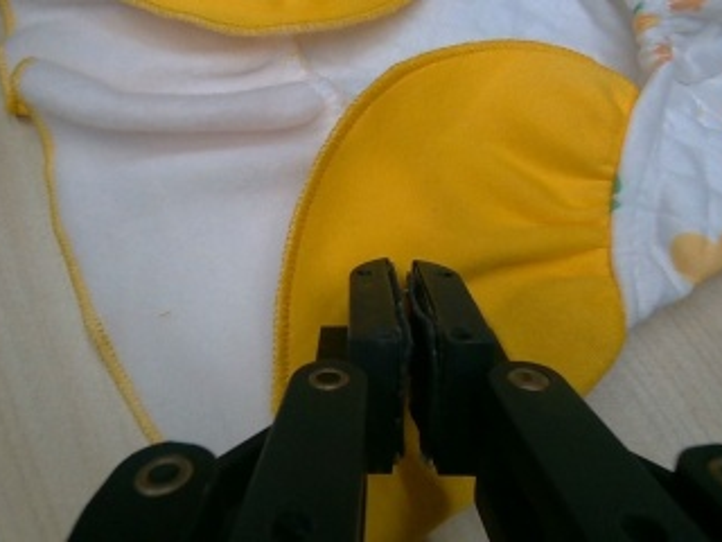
Measured from the camera, the closer of the spot at pixel [102, 28] and the spot at pixel [28, 486] is the spot at pixel [28, 486].
The spot at pixel [355, 197] lies at roughly 101 millimetres from the camera.
The estimated depth of the spot at pixel [48, 425] from the camera is 118 millimetres.
The camera is separated from the spot at pixel [330, 434] by 58 millimetres.
